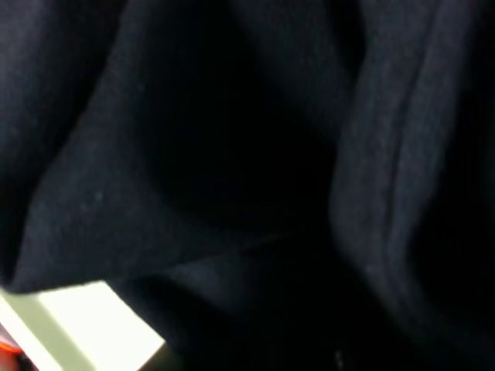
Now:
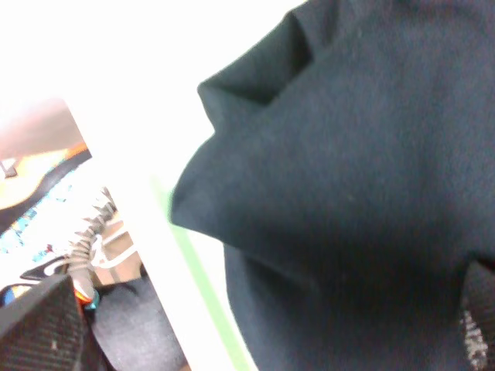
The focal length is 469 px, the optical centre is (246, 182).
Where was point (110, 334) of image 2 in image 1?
out of view
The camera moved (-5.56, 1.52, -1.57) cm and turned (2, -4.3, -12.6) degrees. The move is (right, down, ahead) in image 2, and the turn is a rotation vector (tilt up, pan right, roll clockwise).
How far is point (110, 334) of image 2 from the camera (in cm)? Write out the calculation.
Match in image 1: out of view, so can't triangulate
Estimated depth ≈ 46.7 cm
